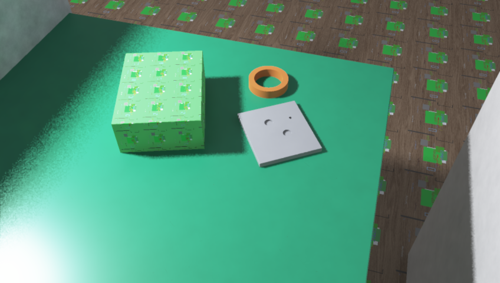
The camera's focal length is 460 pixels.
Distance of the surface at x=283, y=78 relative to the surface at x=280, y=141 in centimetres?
22
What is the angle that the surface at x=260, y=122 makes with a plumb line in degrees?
89
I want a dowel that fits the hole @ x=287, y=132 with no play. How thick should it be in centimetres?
2
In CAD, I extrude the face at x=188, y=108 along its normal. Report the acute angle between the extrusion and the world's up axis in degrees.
0
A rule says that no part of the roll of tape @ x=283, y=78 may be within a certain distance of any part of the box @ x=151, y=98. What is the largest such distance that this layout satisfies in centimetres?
12
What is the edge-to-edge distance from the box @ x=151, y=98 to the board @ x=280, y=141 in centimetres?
8
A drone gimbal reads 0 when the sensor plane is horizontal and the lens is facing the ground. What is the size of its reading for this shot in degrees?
43
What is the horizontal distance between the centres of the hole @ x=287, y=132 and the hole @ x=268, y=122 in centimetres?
6
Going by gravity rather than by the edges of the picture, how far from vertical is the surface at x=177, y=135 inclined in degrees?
0
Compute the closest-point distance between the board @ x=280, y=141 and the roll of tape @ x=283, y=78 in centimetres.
4
